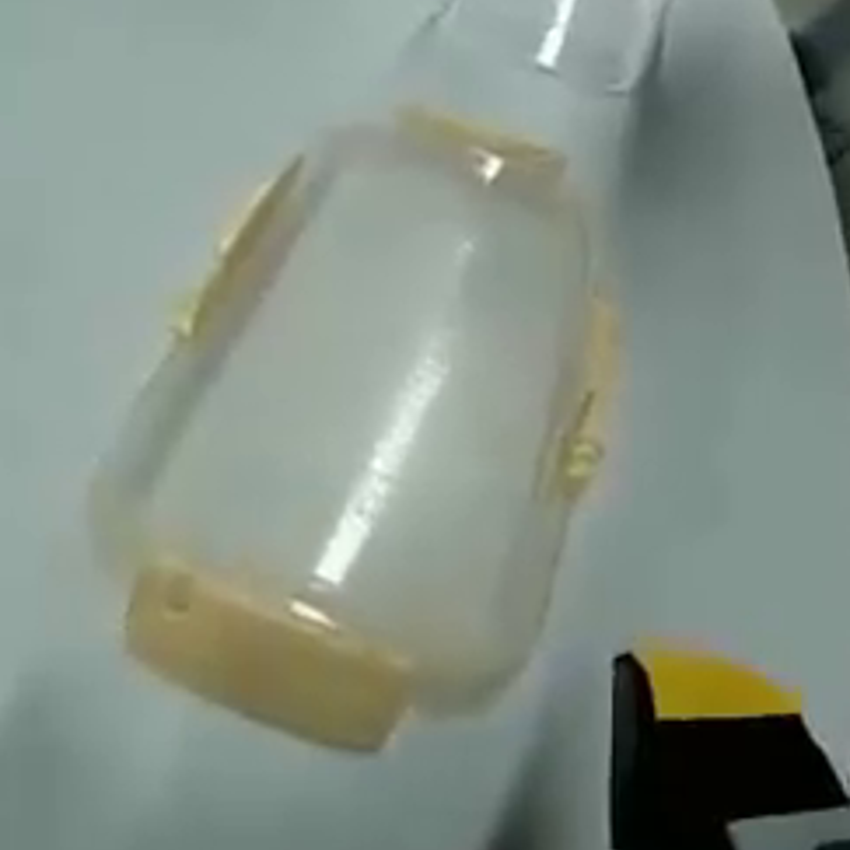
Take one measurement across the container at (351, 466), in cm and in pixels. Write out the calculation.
Real size: about 11.6 cm
Edges: (169, 348), (572, 499)
Apparent size = sqrt((572 - 169)^2 + (499 - 348)^2) = 430 px
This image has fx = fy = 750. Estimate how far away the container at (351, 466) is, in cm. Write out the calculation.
Depth = focal length * real size / apparent size = 750 * 11.6 / 430 = 20.2 cm
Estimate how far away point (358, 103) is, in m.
0.28
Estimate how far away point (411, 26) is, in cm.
32.9
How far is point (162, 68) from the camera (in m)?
0.29
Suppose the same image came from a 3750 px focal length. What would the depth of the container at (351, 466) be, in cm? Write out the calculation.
Depth = focal length * real size / apparent size = 3750 * 11.6 / 430 = 101.2 cm
